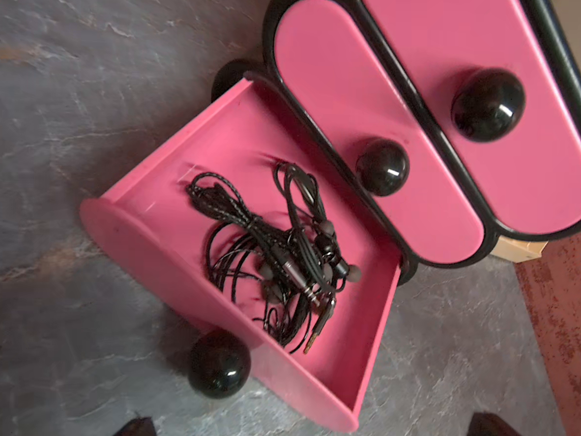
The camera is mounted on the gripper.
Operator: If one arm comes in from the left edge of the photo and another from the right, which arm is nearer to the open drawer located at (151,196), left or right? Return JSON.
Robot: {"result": "left"}
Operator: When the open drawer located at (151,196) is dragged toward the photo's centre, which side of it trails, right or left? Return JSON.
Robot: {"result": "left"}
